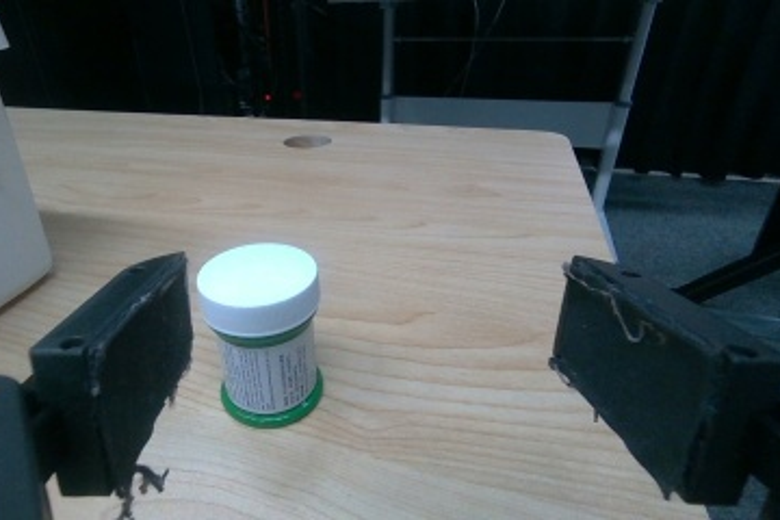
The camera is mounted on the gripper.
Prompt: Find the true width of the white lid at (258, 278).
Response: 0.038 m.

